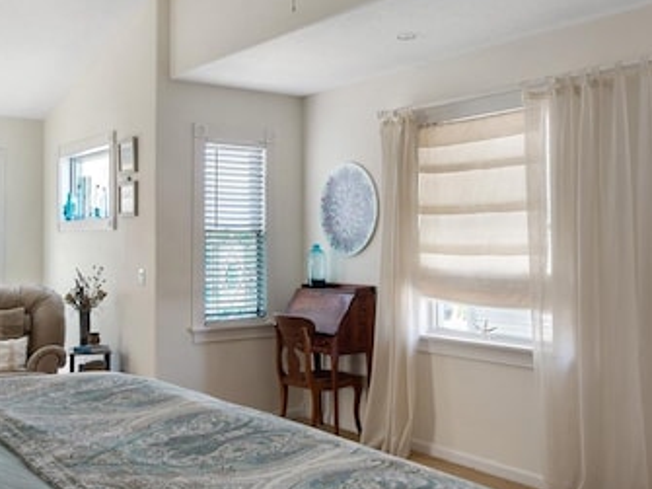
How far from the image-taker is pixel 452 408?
14.2 ft

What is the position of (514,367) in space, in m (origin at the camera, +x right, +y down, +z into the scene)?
(1.05, 0.68, 3.99)

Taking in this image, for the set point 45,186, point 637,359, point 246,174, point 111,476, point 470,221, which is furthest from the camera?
point 45,186

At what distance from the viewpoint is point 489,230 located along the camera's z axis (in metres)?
4.11

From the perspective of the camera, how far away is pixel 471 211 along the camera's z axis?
4196 millimetres

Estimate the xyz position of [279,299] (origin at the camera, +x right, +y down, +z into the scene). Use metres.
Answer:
(-0.34, 0.40, 5.30)

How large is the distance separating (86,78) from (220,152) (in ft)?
5.07

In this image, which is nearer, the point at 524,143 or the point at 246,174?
the point at 524,143

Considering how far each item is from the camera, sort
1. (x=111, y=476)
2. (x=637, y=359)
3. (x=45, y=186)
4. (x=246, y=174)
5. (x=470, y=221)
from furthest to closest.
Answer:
(x=45, y=186) > (x=246, y=174) > (x=470, y=221) > (x=637, y=359) > (x=111, y=476)

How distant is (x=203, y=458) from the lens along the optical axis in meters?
1.70

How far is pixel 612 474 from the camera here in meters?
3.44

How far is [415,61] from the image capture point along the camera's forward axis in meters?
4.44

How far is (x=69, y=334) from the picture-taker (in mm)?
6057

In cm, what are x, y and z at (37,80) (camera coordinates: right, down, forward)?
(-232, -132, 581)

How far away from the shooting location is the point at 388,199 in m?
4.56

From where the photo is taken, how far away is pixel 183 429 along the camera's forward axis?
6.31 feet

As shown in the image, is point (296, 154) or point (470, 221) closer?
point (470, 221)

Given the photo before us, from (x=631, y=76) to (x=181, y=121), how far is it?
283cm

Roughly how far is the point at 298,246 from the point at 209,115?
1.17m

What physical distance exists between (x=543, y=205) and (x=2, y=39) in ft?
12.6

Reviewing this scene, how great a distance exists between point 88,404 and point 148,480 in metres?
0.81

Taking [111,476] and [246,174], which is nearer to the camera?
[111,476]

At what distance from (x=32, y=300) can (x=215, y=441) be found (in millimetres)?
3677
